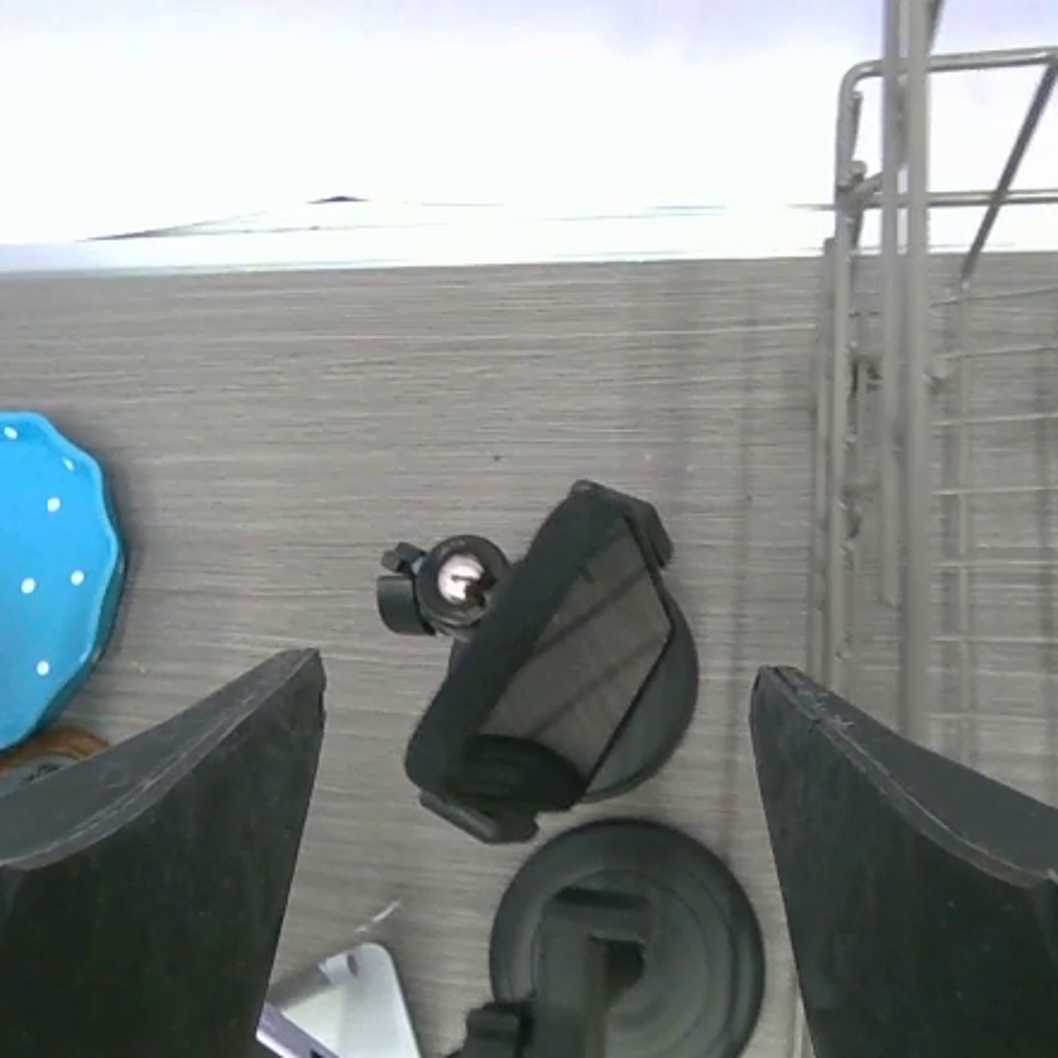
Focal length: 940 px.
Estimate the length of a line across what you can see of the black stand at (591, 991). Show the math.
True size: about 10.5 cm
Edges: (489, 955), (745, 1047)
Apparent size = sqrt((745 - 489)^2 + (1047 - 955)^2) = 272 px
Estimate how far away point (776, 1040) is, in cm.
36.5
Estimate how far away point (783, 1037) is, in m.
0.364
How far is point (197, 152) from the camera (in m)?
0.503
